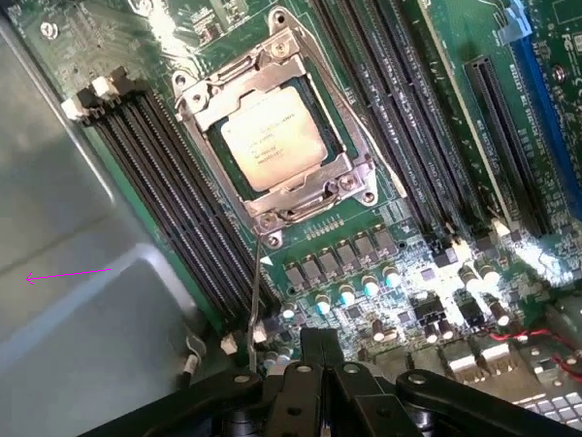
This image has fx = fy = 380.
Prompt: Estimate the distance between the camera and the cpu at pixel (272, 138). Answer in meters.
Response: 0.184 meters

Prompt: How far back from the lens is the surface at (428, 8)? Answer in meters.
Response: 0.165 meters

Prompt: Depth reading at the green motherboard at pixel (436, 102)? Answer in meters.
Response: 0.172 meters

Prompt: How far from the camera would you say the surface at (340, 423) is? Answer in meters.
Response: 0.096 meters

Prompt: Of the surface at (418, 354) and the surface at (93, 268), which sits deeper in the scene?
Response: the surface at (418, 354)

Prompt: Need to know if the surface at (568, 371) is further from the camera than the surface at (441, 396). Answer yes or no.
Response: yes

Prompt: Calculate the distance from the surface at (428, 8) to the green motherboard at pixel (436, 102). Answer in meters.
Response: 0.040 meters

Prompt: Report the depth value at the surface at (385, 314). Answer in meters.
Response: 0.217 meters

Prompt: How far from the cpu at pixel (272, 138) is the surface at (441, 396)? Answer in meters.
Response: 0.132 meters

